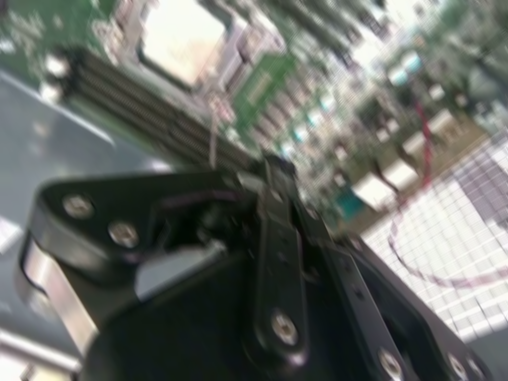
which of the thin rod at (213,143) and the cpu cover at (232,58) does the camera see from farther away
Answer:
the thin rod
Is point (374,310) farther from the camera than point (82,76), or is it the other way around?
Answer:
point (82,76)
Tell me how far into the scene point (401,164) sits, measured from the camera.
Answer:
approximately 18.9 cm
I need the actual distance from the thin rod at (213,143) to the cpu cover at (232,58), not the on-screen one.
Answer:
approximately 6.1 cm
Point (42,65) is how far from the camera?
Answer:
approximately 21.2 cm
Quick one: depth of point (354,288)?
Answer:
approximately 8.3 cm
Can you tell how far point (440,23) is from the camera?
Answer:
approximately 16.7 cm
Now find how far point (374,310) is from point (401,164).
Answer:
approximately 13.3 cm
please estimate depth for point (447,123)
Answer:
approximately 18.2 cm
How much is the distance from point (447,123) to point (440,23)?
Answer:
approximately 5.4 cm
